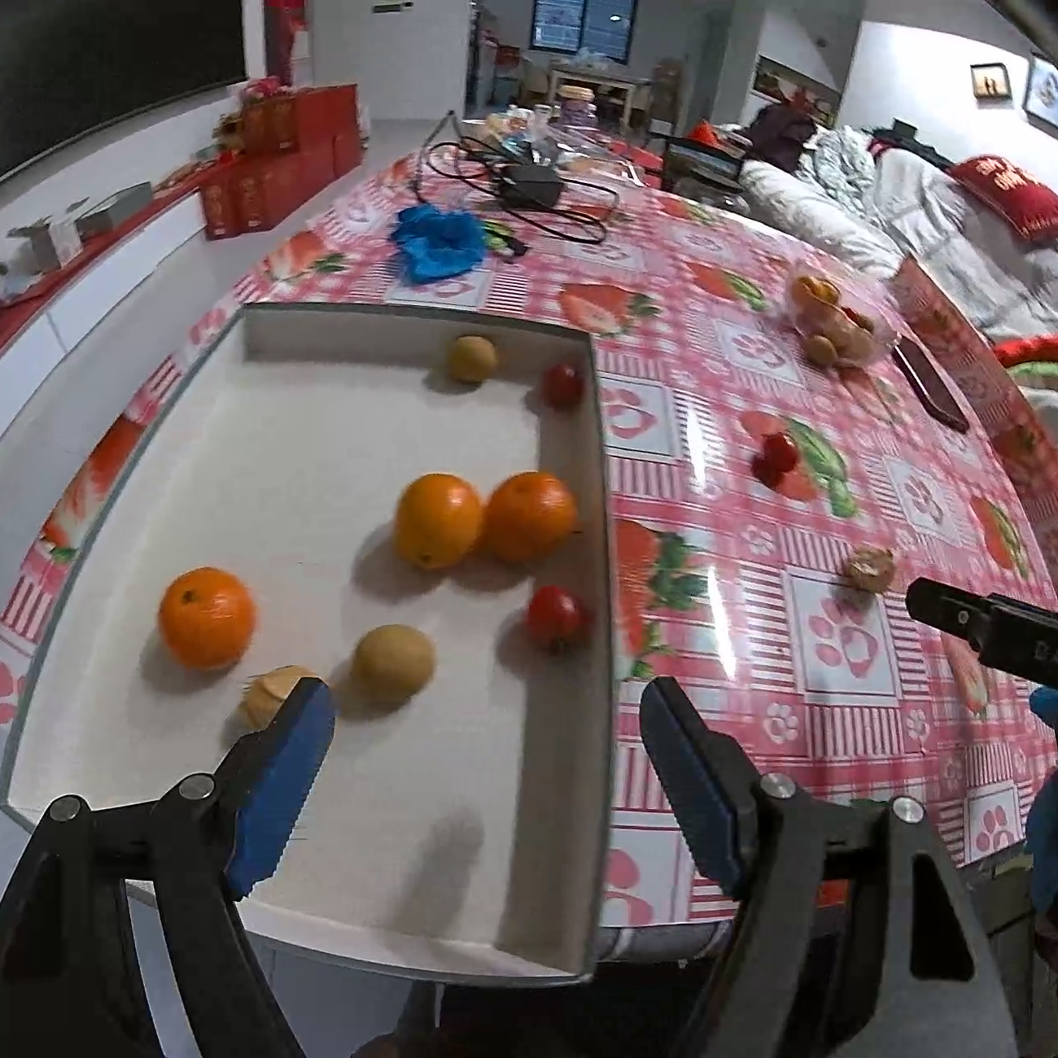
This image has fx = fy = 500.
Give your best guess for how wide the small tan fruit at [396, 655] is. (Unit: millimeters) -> About 25 mm.
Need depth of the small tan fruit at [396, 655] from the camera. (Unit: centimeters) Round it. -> About 16 cm.
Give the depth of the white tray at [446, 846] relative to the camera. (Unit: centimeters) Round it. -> About 14 cm.
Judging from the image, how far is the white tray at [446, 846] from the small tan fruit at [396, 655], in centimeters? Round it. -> About 7 cm.
